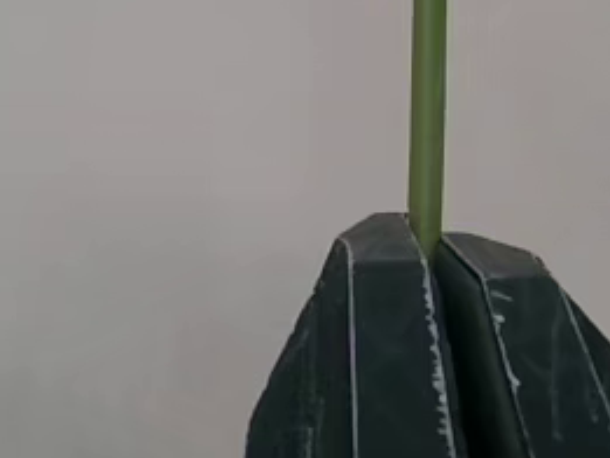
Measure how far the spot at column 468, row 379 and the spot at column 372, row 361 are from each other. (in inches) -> 0.3 inches
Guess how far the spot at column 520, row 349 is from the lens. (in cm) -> 6.9 centimetres
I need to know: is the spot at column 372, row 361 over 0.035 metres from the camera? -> yep
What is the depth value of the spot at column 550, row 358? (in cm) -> 6.8 centimetres
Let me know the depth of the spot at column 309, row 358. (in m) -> 0.072 metres
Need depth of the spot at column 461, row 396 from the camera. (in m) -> 0.071 metres
